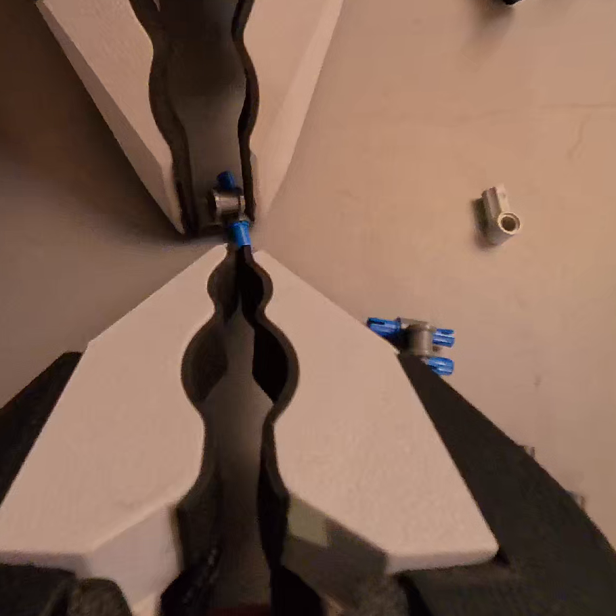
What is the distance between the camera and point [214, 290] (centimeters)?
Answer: Around 11.4 centimeters
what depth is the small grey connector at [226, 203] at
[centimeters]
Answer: Around 14.4 centimeters
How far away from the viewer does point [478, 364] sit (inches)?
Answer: Around 6.4 inches
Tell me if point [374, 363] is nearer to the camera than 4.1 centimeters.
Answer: Nope
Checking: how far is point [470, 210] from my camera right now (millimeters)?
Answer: Around 173 millimeters
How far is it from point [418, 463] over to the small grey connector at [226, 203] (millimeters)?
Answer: Around 91 millimeters
